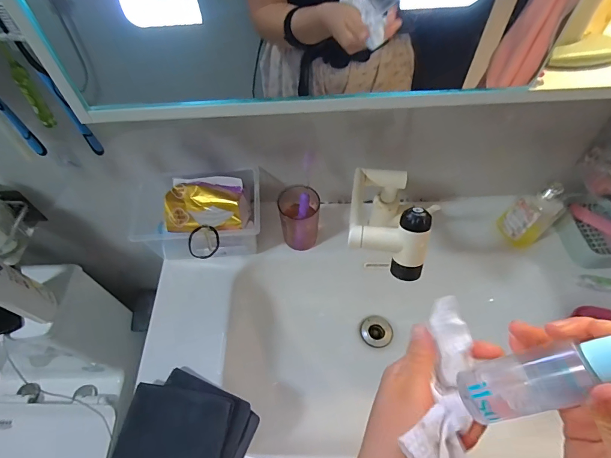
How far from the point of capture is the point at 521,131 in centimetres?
65.6

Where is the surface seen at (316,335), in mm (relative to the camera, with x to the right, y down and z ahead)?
(21, 211, 712)

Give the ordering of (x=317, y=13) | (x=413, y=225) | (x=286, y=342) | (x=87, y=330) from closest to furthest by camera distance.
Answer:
(x=413, y=225) → (x=317, y=13) → (x=286, y=342) → (x=87, y=330)

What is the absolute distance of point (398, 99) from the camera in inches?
14.82

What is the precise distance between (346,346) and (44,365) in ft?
2.75

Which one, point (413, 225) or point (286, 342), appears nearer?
point (413, 225)

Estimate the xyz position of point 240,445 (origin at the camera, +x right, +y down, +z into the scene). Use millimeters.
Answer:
(-92, 307, 496)

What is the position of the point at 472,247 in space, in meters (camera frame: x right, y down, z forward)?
(0.304, 0.034, 0.687)

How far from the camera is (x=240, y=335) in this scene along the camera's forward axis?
2.029 ft

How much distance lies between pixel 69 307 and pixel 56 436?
0.51 m

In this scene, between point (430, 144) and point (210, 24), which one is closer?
point (430, 144)

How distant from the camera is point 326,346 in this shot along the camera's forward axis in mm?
710

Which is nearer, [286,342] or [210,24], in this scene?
[286,342]

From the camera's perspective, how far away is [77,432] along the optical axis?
97.5cm

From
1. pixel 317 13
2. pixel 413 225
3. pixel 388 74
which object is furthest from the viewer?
pixel 388 74

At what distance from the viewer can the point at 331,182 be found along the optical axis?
27.46 inches

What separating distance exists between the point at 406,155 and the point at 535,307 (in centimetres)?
34.1

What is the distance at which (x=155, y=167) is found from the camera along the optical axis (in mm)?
631

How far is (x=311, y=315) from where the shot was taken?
71.7cm

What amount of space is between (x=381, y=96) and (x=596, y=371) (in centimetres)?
28.5

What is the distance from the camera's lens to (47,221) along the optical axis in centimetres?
75.8

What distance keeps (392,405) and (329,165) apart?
481 mm

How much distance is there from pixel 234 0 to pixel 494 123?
628 mm
